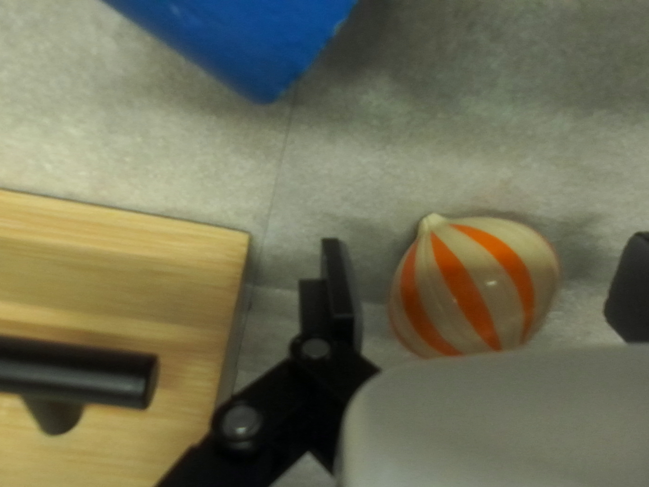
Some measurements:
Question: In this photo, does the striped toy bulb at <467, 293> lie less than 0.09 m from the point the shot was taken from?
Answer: No

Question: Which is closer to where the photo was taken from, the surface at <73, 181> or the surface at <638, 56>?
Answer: surface at <638, 56>

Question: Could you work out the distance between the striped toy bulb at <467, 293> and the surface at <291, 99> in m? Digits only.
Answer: 0.077

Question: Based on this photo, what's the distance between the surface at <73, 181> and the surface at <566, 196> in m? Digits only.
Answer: 0.164

